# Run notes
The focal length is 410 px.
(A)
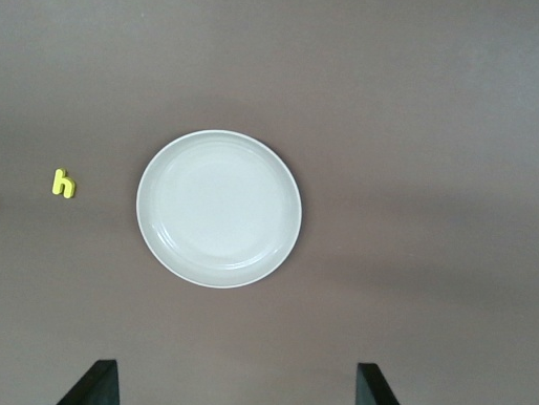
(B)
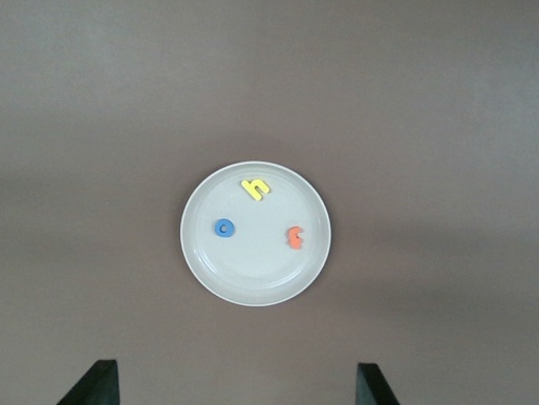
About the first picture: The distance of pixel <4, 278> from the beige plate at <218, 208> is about thirteen inches.
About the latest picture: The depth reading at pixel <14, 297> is twenty-three inches.
